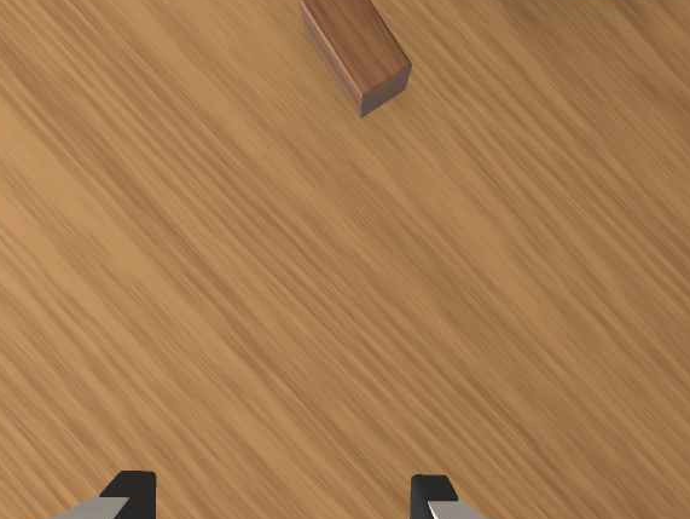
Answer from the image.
- Give the depth of the block at [354, 42] relative to the camera. (in metres)
- Approximately 0.277 m.
- Depth estimate for pixel [485, 166], please. (in metres)
- Approximately 0.321 m.
- Quick one: depth of pixel [160, 305] in metres?
- Approximately 0.323 m.
